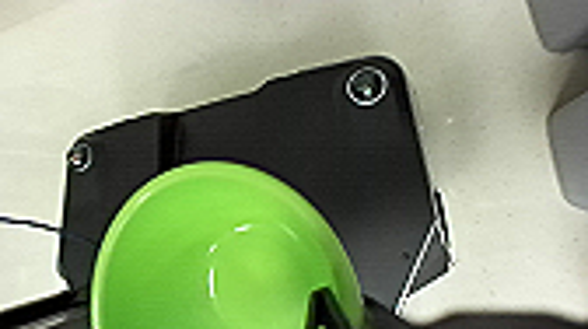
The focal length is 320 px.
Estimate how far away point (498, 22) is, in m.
0.658
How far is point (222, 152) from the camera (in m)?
0.549
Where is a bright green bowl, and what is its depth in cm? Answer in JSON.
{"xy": [222, 250], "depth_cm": 17.2}
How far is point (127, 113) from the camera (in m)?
0.953
